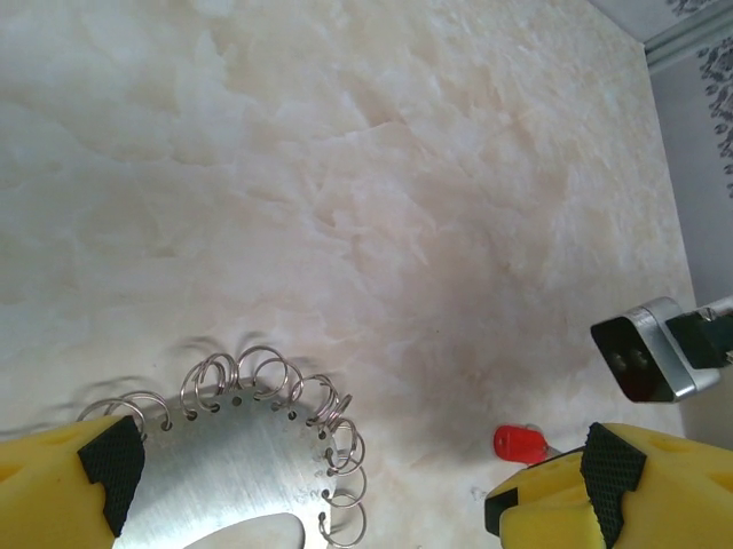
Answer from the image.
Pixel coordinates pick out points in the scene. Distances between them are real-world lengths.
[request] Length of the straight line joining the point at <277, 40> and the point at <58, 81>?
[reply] 0.114 meters
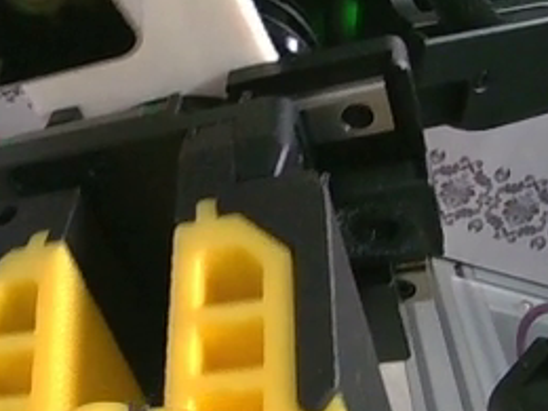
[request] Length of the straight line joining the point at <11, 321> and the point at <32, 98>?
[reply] 0.051 meters
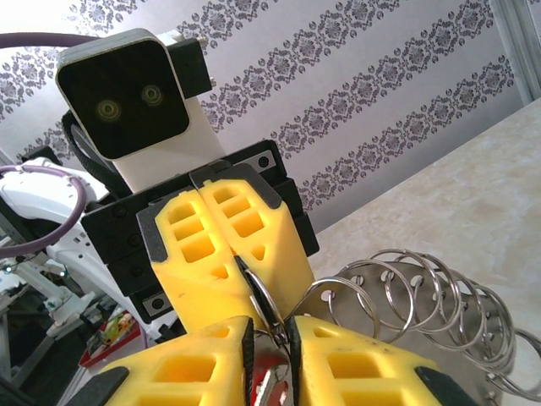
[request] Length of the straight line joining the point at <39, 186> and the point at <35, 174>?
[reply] 0.032 meters
